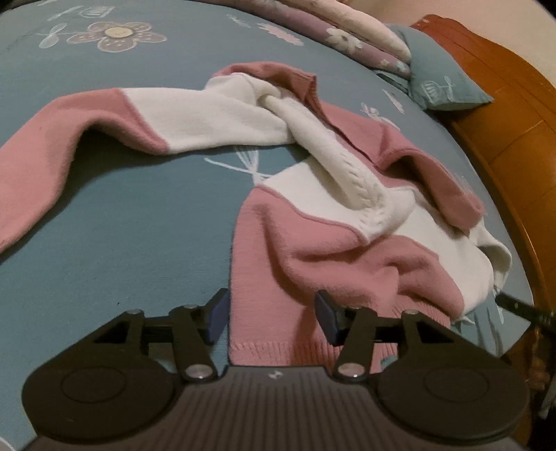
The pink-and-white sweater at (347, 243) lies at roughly 186 mm from the camera.
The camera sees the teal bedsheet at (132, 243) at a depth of 143 mm.
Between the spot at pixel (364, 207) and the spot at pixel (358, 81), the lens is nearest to the spot at pixel (364, 207).
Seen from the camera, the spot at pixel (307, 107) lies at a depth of 315 mm.
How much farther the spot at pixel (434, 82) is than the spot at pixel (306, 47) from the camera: 205 mm.
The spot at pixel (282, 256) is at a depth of 168 mm.
